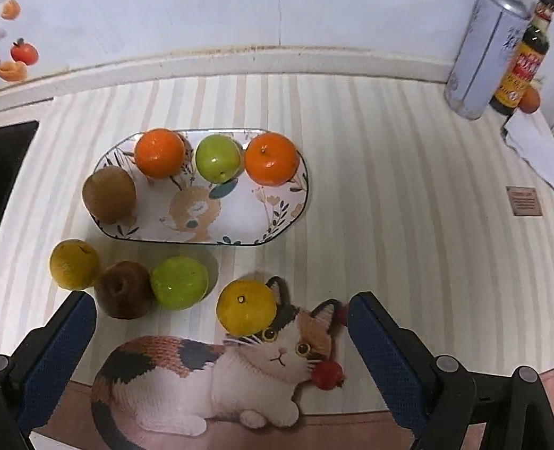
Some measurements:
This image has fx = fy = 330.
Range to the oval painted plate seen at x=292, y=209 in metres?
Approx. 0.373 m.
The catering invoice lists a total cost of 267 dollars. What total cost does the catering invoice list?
267 dollars
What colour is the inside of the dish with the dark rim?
White
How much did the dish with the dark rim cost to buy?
The photo doesn't show what the dish cost, so I can't tell.
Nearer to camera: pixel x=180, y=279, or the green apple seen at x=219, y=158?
Pixel x=180, y=279.
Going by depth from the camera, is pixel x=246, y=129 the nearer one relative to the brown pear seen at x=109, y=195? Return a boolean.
False
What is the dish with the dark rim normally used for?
Serving or holding food
